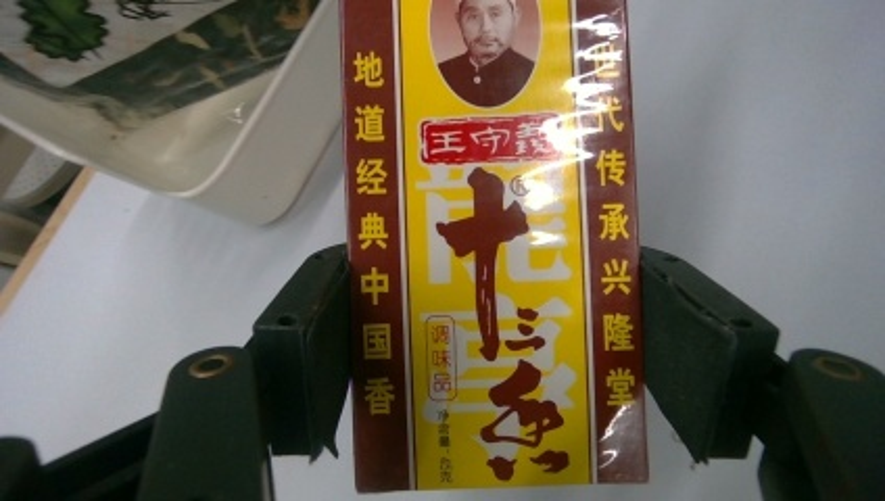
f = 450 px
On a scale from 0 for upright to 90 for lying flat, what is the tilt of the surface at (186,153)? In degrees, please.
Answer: 86
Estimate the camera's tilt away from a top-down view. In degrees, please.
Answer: 31
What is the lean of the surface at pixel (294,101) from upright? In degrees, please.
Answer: 9
